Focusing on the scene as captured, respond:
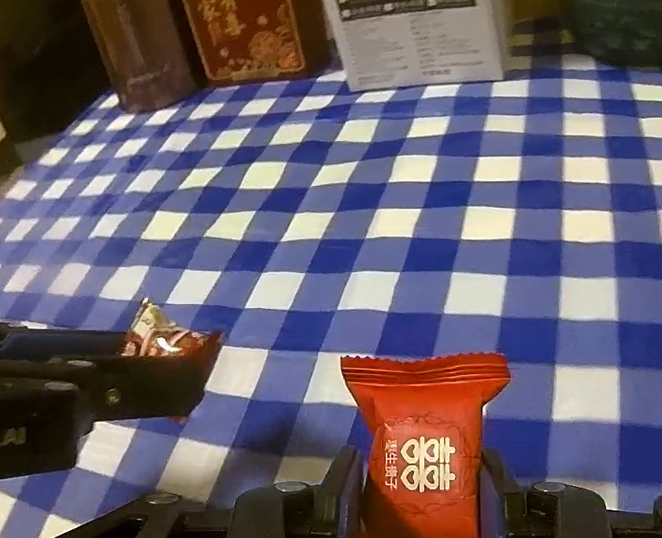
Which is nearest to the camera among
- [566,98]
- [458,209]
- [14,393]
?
[14,393]

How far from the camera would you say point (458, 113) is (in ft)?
1.350

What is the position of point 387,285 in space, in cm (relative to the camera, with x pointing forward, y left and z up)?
(29.8, -2.8, -0.8)

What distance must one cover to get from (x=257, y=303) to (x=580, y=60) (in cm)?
33.4

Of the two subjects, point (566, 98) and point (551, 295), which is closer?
point (551, 295)

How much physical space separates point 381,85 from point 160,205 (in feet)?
0.666

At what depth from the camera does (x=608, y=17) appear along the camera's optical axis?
39.1 cm

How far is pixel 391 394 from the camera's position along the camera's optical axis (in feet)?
0.449

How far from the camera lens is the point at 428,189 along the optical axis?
0.351 meters

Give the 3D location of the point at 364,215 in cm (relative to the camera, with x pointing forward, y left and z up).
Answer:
(34.8, -1.9, 3.2)

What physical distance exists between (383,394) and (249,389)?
0.145 metres

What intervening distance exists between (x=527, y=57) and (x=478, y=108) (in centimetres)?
9.9

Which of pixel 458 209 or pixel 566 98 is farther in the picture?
pixel 566 98

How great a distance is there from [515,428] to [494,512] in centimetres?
13.1

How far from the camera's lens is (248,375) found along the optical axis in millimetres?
278

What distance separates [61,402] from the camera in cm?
11.6

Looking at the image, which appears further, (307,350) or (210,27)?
(210,27)

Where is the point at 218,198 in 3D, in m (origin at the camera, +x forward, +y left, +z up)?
(0.405, 0.079, 0.049)

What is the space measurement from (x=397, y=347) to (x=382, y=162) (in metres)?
0.161

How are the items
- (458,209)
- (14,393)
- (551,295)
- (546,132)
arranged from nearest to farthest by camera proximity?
(14,393)
(551,295)
(458,209)
(546,132)

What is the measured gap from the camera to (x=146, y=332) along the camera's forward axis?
0.197 meters

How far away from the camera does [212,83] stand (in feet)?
1.827

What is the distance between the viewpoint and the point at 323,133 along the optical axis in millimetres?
437
